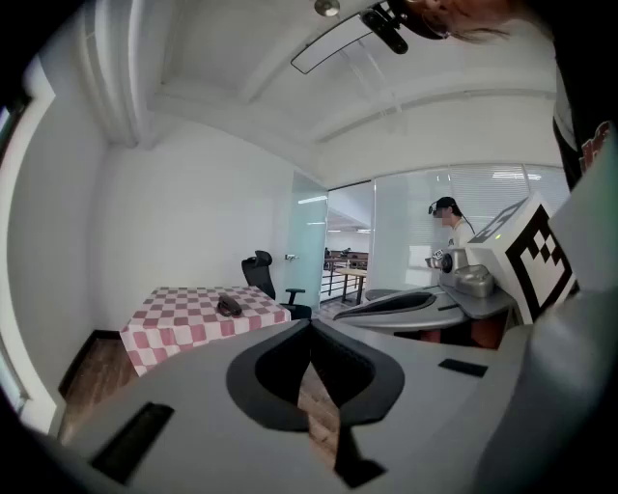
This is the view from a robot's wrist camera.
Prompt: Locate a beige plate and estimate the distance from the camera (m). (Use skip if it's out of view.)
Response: skip

Prompt: At which pixel can you see any table, and how far away, in m? (Use skip if it's out of view.)
Response: 184,323, 0.47 m

